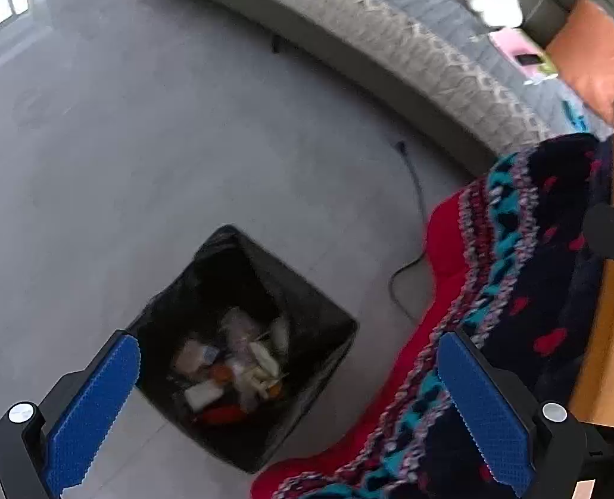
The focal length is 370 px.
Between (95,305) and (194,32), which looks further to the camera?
(194,32)

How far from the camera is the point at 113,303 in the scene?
2.573ft

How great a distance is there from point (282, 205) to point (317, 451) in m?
0.634

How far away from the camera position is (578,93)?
0.895m

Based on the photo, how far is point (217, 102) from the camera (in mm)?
1091

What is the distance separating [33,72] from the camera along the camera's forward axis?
1.004 meters

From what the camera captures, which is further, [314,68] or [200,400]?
[314,68]

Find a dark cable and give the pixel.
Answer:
(419,193)

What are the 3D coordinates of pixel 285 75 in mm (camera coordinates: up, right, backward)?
(608, -71, -1193)

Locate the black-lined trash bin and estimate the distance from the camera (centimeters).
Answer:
(242,344), 76.3 centimeters

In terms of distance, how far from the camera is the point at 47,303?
738mm

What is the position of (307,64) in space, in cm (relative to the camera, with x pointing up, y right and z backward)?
(68.1, 0.6, -123.8)

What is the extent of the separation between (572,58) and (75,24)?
1.934 meters

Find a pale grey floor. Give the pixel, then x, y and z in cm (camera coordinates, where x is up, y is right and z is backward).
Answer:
(62, 171), at (22.3, -70.5, -88.2)

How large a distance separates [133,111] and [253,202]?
50.9 cm

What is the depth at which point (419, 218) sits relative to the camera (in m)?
1.074

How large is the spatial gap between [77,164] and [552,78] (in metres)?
1.460

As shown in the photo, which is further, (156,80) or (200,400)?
(156,80)

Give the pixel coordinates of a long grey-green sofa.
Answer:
[408, 10]

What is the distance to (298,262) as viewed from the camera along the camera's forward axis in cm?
93.6

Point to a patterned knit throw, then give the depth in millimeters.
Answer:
(496, 313), 504 millimeters

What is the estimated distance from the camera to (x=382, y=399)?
686 mm
